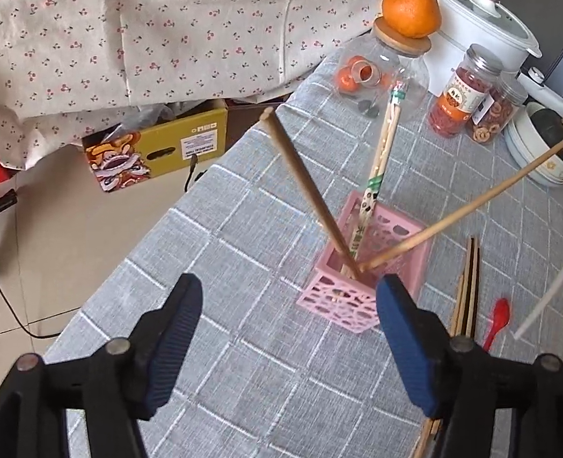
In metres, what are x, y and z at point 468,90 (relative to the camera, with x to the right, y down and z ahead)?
(0.259, -0.185, 0.371)

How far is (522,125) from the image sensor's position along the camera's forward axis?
432 mm

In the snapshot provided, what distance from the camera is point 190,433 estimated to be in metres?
0.236

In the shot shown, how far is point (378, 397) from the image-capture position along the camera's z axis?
0.275 meters

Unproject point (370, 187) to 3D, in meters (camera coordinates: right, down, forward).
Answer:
(0.066, -0.030, 0.238)

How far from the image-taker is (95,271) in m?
0.532

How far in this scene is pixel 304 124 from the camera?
0.411m

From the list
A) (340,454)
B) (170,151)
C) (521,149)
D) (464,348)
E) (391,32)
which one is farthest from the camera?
(170,151)

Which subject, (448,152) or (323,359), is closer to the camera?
(323,359)

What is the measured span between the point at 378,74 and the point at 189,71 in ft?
1.029

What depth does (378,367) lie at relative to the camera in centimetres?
28.9

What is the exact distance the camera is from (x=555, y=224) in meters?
0.418

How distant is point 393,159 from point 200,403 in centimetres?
36.2

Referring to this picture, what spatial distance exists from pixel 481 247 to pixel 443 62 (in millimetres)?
289

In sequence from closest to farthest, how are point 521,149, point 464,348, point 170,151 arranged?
1. point 464,348
2. point 521,149
3. point 170,151

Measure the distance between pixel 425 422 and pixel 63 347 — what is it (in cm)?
35.2

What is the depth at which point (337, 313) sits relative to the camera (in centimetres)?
28.1

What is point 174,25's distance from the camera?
17.14 inches

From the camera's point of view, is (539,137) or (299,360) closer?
(299,360)

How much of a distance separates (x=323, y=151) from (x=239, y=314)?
8.73 inches

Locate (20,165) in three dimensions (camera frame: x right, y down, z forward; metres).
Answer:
(-0.468, -0.099, 0.445)

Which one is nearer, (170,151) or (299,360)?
(299,360)

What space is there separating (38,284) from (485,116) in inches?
32.88
